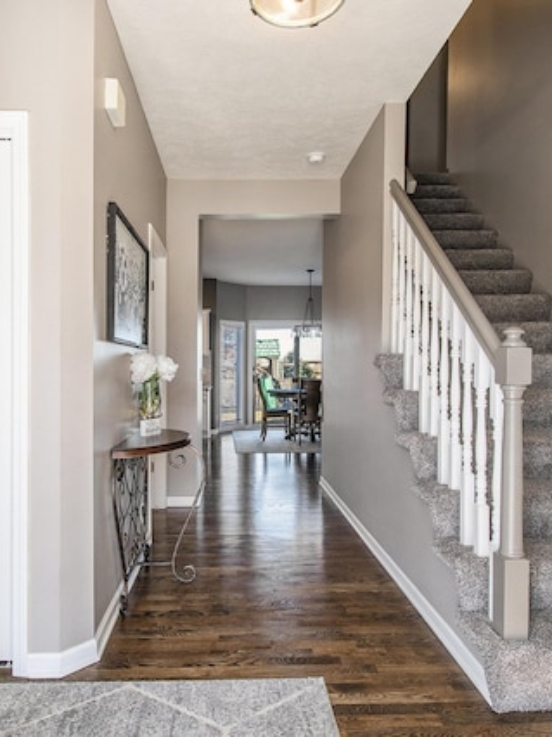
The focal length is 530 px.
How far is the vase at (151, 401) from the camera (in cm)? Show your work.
Edge pixels: (149, 377), (151, 435)
Actual size ≈ 30.6 cm
Size in pixels = √((151 - 149)² + (435 - 377)²) = 58 px
Distance = focal length · actual size / size in pixels = 530 · 30.6 / 58 = 279.6 cm
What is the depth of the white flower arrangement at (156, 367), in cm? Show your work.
Edge pixels: (129, 367), (178, 367)
Actual size ≈ 25.3 cm
Size in pixels = 178 - 129 = 49 px
Distance = focal length · actual size / size in pixels = 530 · 25.3 / 49 = 273.7 cm
